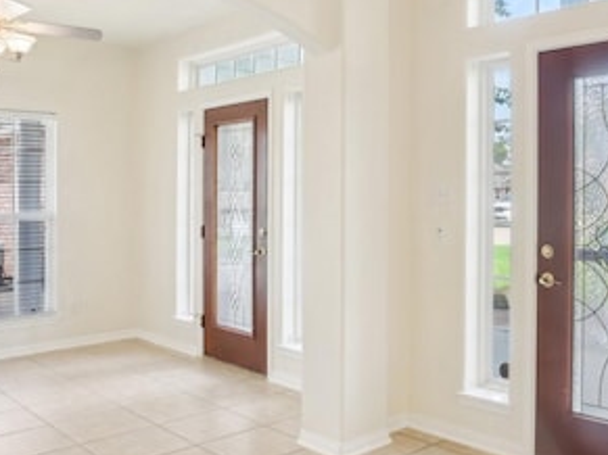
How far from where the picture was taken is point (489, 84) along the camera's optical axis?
12.3 feet

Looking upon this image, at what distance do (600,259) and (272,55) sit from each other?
10.5 feet

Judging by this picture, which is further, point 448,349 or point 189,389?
point 189,389

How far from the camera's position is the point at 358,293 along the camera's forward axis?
380cm

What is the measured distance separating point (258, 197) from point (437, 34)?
2.13 meters

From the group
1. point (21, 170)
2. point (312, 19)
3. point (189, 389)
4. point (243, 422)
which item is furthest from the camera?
point (21, 170)

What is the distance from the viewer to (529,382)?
3450 millimetres

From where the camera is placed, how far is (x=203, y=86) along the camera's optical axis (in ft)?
19.9

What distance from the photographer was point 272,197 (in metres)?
5.26

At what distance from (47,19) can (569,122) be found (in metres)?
4.39

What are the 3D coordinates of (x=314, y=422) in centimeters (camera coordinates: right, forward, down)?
(8, 390, 109)

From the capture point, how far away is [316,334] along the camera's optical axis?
3.90 m

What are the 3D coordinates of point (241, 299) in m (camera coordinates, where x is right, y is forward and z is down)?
(-0.48, 5.71, 0.58)

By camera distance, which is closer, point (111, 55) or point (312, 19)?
point (312, 19)

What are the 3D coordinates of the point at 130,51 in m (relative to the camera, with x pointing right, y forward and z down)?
(-1.63, 6.86, -1.71)

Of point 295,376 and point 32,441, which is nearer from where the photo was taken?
point 32,441

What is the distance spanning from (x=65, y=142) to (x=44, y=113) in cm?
31

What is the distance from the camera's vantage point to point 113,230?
22.6ft

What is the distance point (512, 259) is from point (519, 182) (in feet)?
1.37

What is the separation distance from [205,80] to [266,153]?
1229 mm

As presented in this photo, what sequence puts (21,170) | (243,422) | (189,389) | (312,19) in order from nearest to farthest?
(312,19) → (243,422) → (189,389) → (21,170)

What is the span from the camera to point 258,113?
5387 mm

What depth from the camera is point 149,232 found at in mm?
6794
